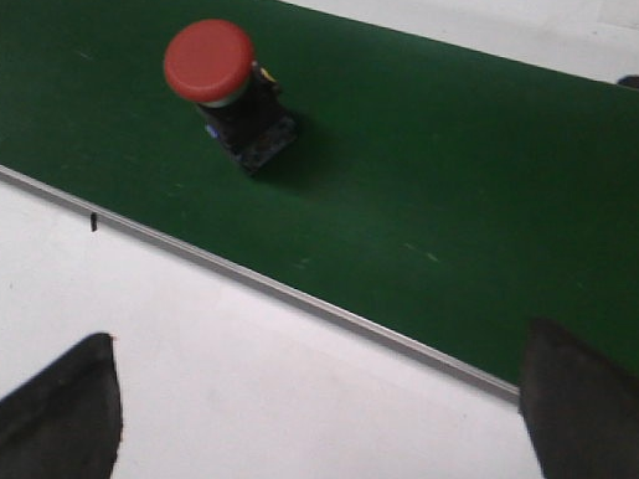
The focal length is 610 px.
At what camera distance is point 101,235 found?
39.0cm

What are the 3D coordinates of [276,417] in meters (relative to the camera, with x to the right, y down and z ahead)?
(-0.023, 0.096, 0.336)

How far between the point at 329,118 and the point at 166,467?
0.677 ft

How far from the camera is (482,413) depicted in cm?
31.7

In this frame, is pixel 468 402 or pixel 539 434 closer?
pixel 539 434

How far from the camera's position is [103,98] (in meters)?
0.338

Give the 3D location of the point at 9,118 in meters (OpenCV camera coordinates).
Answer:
(-0.176, -0.069, 0.346)

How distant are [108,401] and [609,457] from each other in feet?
0.265

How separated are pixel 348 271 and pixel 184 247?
3.34 inches

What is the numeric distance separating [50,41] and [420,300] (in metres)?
0.265

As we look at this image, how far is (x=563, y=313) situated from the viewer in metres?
0.260

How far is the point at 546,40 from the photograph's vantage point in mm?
377

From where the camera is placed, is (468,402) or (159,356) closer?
(468,402)

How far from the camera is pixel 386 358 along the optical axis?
1.097ft

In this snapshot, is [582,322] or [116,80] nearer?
[582,322]

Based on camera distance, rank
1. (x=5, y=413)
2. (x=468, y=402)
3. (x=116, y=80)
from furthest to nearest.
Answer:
1. (x=116, y=80)
2. (x=468, y=402)
3. (x=5, y=413)

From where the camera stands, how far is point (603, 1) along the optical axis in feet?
1.244

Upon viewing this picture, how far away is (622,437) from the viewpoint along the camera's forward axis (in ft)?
0.278

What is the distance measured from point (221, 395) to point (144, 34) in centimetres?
21.0

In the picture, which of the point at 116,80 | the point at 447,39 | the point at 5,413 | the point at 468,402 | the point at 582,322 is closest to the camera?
the point at 5,413

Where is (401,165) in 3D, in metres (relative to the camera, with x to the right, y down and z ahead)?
(0.039, -0.036, 0.293)

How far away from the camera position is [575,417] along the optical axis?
0.098m

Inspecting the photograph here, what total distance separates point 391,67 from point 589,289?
142mm
